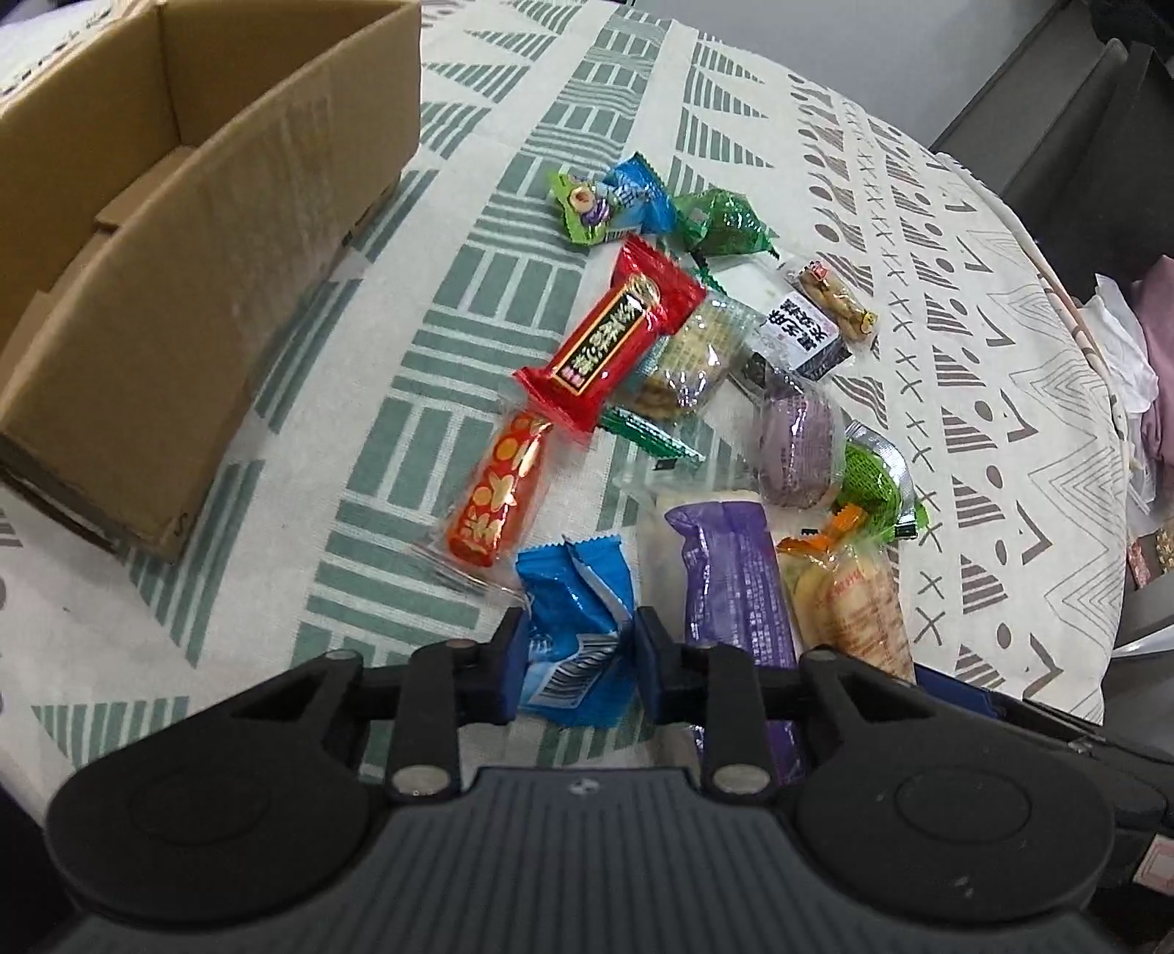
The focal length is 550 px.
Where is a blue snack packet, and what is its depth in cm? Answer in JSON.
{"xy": [580, 677], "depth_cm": 13.9}
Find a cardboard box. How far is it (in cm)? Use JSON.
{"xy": [230, 137], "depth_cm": 8.7}
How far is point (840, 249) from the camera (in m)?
0.289
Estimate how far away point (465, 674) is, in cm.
9.7
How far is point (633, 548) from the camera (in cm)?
18.2
